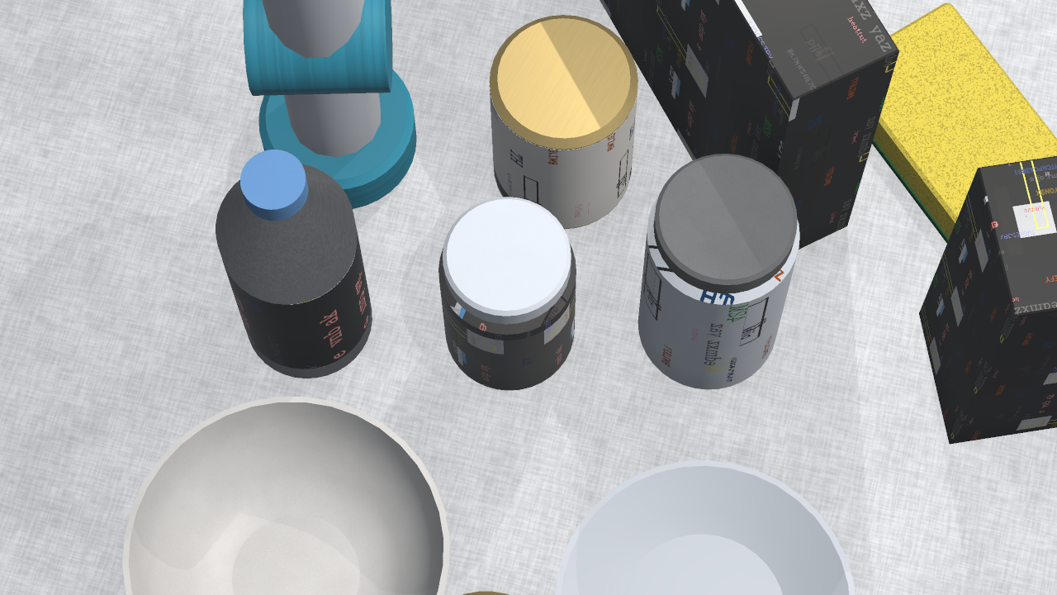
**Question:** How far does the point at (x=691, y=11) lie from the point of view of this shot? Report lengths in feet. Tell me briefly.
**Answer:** Approximately 3.9 ft.

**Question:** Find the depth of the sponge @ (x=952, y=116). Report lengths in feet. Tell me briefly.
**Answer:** About 4.2 ft from the camera.

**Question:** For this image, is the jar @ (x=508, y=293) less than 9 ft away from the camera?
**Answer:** yes

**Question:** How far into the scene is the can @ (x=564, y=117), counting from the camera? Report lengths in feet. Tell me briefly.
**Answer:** Approximately 3.9 ft.

